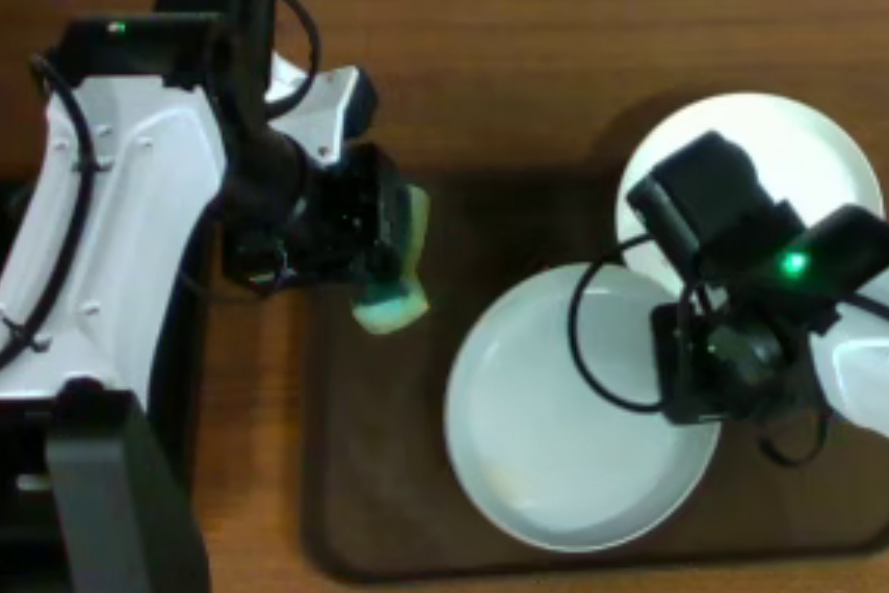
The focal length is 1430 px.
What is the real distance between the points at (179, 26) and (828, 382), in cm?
32.8
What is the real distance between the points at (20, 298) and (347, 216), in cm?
27.0
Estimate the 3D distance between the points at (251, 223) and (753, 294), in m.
0.29
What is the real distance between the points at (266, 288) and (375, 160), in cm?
10.0
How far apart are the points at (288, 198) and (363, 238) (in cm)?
4.8
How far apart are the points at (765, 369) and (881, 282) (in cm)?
6.4
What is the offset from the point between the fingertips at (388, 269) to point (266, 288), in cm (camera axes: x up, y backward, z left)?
-1.4, 7.2, 5.6
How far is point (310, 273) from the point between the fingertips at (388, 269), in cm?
9.3
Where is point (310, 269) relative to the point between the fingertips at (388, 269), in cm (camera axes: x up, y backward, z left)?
-0.4, 8.9, 2.7
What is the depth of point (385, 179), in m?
0.80
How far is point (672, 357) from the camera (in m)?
0.78
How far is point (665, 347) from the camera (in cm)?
78.3
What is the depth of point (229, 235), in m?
0.81
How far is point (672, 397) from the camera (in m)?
0.78
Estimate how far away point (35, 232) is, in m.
0.55
